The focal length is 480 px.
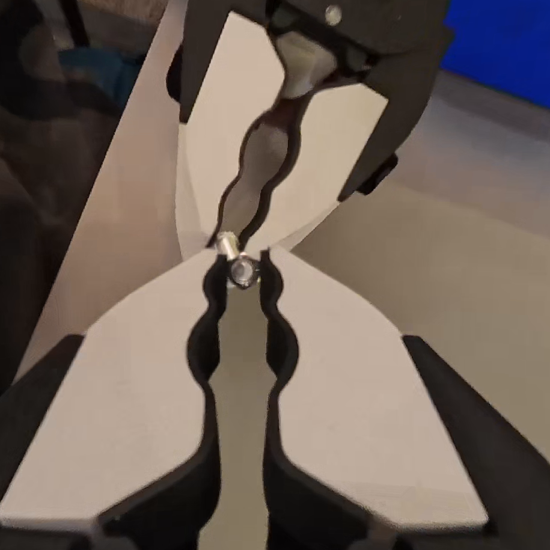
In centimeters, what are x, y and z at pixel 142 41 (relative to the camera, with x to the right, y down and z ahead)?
(-29.7, -51.8, 108.0)

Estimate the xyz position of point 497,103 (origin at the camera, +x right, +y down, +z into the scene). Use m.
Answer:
(0.156, -0.120, 0.357)

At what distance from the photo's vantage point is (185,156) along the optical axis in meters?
0.175

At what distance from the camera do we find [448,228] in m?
0.327

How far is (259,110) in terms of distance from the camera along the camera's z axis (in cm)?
17.6

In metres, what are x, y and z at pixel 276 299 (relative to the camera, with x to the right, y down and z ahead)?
(0.000, 0.006, 0.106)

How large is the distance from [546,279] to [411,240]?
0.312 feet

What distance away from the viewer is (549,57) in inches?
12.37

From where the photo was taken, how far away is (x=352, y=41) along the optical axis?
0.571 feet

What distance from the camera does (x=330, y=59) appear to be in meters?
0.197

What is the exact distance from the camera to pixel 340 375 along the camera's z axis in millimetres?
86

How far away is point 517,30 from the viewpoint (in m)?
0.300

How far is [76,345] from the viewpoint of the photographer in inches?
3.50
